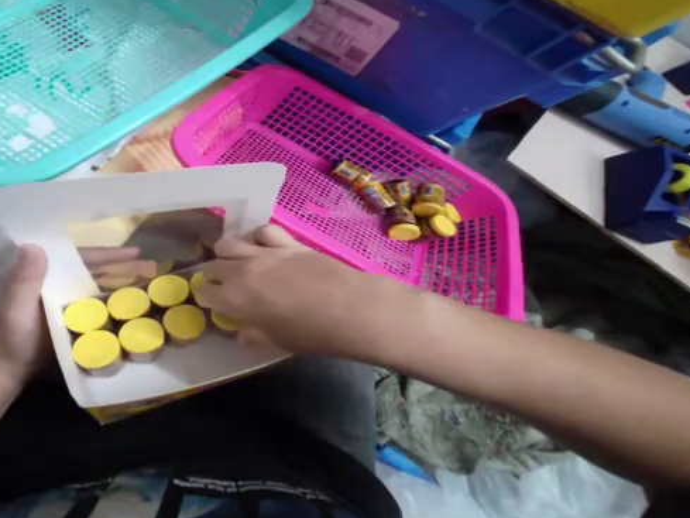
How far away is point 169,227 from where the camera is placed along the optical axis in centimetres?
40.2

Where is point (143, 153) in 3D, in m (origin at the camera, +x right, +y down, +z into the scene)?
(-0.190, -0.130, 0.383)

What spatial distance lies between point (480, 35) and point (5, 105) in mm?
400

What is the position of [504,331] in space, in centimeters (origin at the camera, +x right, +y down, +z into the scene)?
(7.0, 4.2, 26.2)

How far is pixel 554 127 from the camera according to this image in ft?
2.35

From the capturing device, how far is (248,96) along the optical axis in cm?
45.9

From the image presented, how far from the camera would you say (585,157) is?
724 millimetres

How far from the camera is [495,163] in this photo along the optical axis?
943mm

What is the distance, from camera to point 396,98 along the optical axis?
52.7 centimetres

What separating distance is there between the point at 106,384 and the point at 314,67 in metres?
0.48

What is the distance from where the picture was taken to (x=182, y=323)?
0.32m

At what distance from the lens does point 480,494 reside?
81.2cm

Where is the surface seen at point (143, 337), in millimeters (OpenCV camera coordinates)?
(-141, 77, 309)

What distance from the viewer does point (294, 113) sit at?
50.4cm
